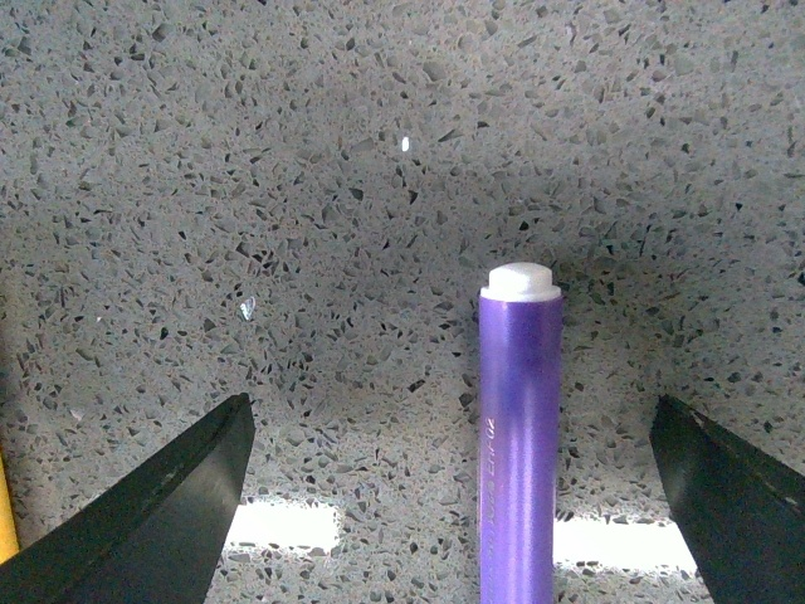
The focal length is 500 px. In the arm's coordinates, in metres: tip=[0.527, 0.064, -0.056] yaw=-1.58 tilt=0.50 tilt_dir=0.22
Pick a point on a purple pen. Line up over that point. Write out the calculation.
Purple pen: at (521, 301)
Spot straight below the gripper: (447, 408)
Offset right in the image ≈ 0.013 m
Offset up in the image ≈ 0.023 m
Image right, in the arm's axes = (cos(yaw), sin(yaw)) = (cos(-1.58), sin(-1.58)) = (-0.009, -1.000)
Image up, in the arm's axes = (-sin(yaw), cos(yaw)) = (1.000, -0.009)
Move = offset right · image right + offset up · image up = 0.013 · (-0.009, -1.000) + 0.023 · (1.000, -0.009) = (0.023, -0.013) m
New position = tip + move = (0.527, 0.064) + (0.023, -0.013) = (0.550, 0.051) m
Length of the move = √(0.023² + (-0.013)²) = 0.026 m
Already lined up (within 0.02 m)? 0.026 ≥ 0.02, so no
